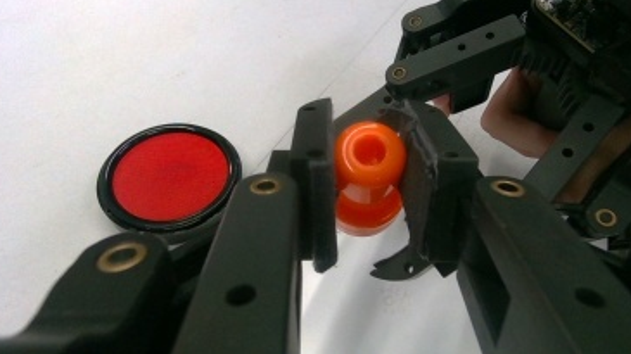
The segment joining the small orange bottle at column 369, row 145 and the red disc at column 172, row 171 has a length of 0.127 meters.
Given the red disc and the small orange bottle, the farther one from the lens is the red disc.
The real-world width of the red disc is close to 0.054 meters.
